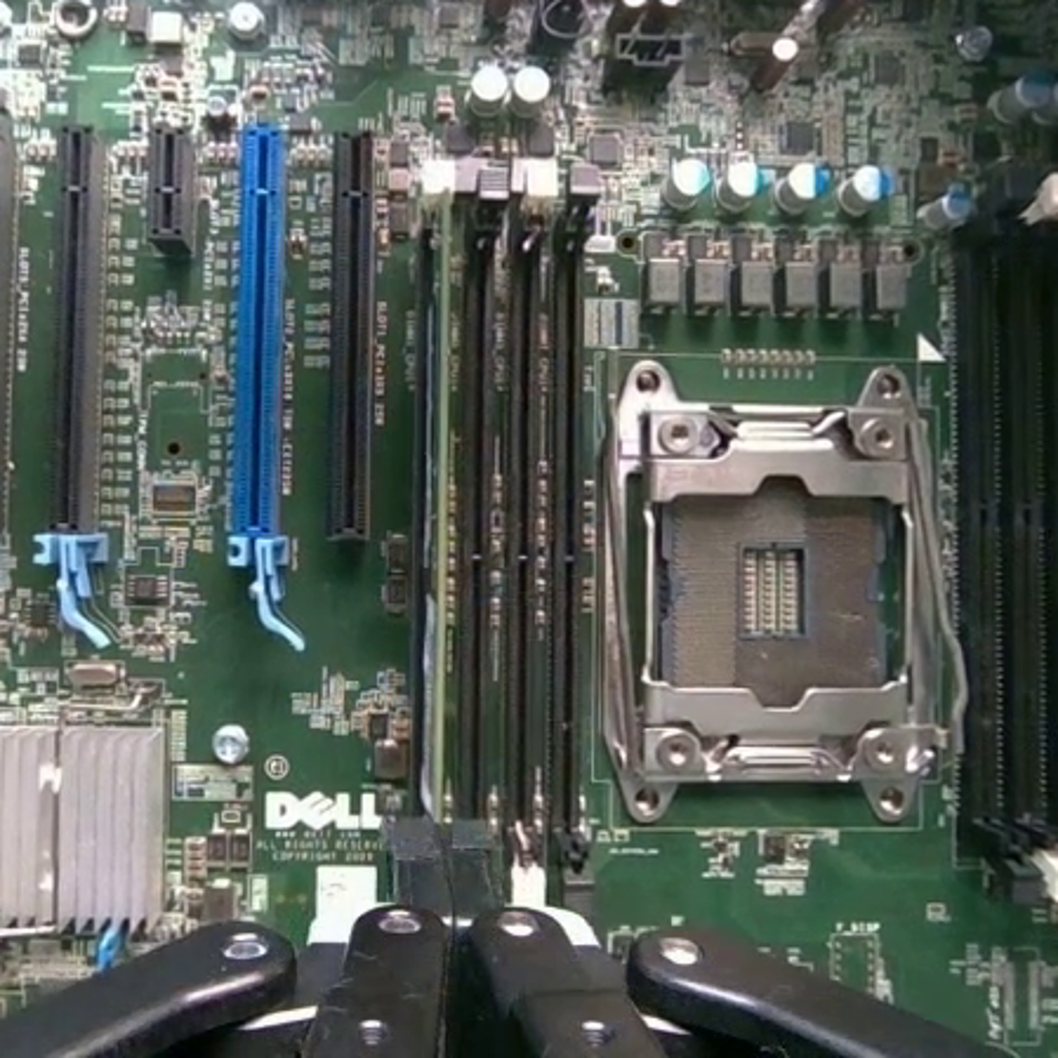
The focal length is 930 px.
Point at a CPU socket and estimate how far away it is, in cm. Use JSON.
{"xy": [769, 552], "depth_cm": 20.9}
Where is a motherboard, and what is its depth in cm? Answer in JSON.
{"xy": [331, 408], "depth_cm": 20.8}
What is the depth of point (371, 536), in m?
0.210
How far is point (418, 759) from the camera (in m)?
0.207
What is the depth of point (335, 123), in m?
0.214
